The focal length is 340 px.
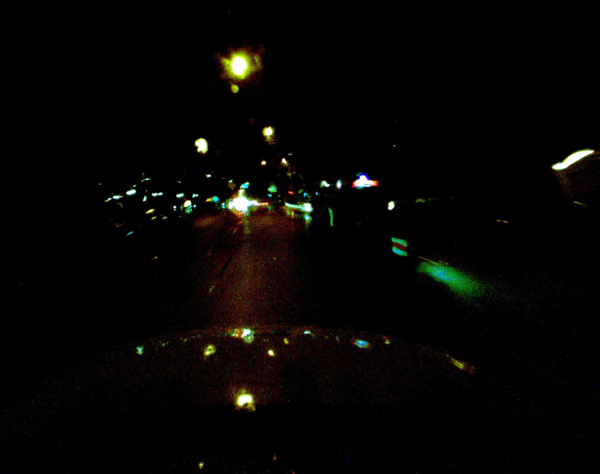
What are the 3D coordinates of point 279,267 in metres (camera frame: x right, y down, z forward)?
(-0.46, 0.66, 7.51)

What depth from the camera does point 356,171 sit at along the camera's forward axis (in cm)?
3334

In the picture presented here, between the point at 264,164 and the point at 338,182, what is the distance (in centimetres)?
1731

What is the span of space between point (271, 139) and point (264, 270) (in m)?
34.7

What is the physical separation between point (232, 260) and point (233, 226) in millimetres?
10917

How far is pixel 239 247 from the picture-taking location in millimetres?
10699

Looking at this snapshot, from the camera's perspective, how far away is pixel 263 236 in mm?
13610

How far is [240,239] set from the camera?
42.6 feet

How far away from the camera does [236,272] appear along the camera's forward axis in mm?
7289

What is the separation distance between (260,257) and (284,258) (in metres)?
0.67

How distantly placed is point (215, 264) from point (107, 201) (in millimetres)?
27369

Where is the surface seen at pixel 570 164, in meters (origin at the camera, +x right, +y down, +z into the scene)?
(10.86, -2.95, 14.81)

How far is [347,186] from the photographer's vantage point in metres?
33.6

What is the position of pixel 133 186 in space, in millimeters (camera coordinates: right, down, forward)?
(-29339, -8631, 56698)

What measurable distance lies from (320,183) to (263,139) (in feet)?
34.0

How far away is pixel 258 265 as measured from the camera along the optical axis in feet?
25.9

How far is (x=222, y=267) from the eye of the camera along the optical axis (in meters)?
7.41

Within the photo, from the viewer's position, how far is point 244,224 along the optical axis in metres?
20.3
